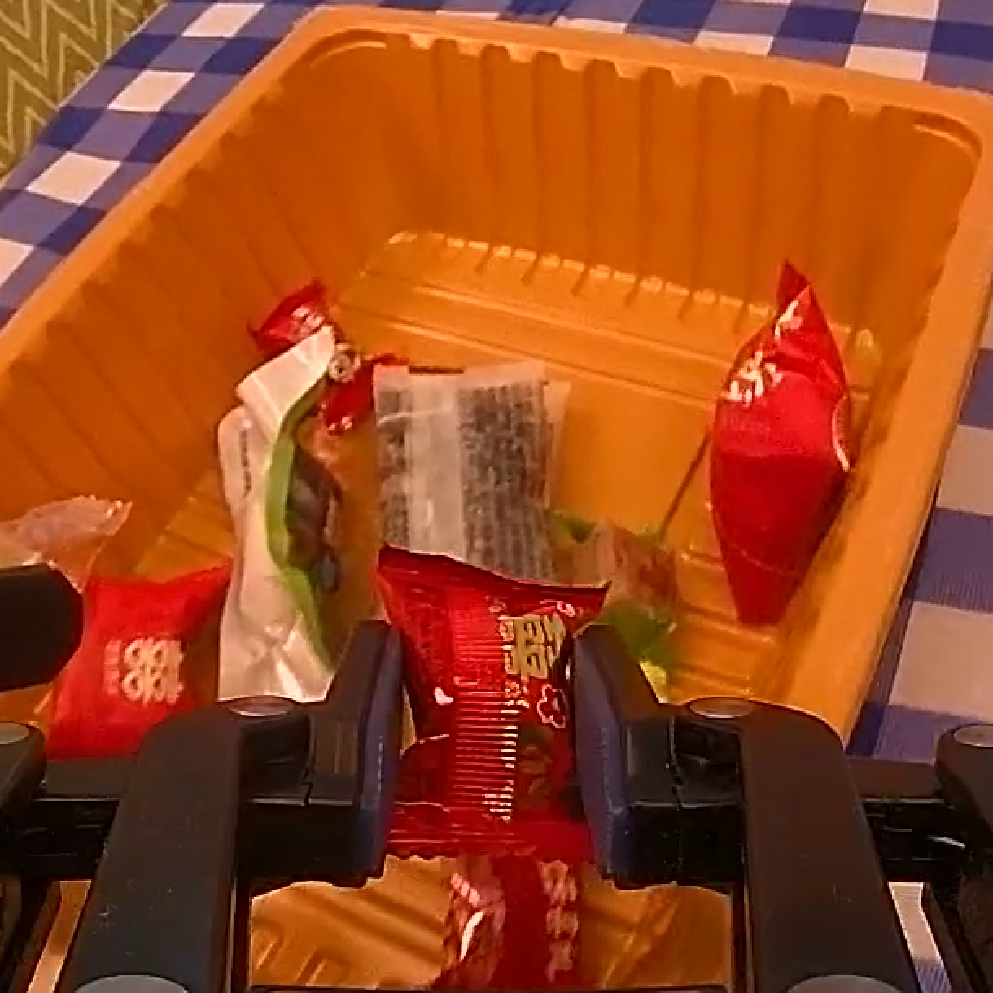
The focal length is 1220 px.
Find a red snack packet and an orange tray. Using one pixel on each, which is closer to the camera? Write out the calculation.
Red snack packet: at (782, 415), depth: about 25.4 cm
Orange tray: at (583, 202), depth: about 34.4 cm
Compare the depths: 25.4 < 34.4
Closer: red snack packet
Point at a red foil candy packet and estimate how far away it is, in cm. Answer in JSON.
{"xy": [303, 313], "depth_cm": 32.8}
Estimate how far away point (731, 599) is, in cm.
26.9
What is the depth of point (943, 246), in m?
0.275
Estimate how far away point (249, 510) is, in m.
0.282
